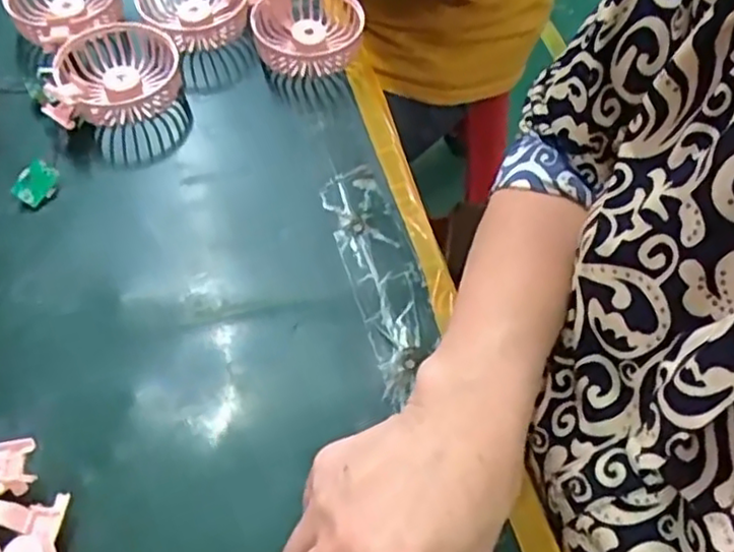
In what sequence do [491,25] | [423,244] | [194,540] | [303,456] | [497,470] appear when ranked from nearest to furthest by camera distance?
[497,470] → [194,540] → [303,456] → [423,244] → [491,25]

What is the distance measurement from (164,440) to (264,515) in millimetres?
72

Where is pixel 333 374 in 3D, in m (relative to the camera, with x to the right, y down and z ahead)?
(-0.020, 0.059, 0.428)

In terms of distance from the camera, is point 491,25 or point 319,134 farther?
point 491,25

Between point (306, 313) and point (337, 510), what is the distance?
0.557 feet

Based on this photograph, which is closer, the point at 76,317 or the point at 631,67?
the point at 631,67

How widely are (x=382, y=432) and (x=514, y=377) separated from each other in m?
0.066

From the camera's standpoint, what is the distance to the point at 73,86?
1.611 feet

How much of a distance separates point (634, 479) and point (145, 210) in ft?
1.133

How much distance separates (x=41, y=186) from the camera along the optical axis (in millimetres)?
482

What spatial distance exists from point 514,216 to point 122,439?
254 mm

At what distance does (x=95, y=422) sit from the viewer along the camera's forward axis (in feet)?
1.318

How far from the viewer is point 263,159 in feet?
1.738

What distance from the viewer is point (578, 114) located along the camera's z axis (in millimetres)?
379

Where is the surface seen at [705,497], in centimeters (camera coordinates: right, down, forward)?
(13.3, 8.7, 28.3)

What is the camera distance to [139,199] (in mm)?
493

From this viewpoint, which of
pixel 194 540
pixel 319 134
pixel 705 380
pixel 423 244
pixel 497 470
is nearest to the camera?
pixel 705 380

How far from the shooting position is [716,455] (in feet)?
0.910

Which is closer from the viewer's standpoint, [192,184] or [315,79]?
[192,184]

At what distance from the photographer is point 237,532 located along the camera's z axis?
0.373m

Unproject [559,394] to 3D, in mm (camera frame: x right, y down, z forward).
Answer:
(104, 64, 384)

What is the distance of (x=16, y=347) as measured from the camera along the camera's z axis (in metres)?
0.425

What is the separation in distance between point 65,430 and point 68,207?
164mm
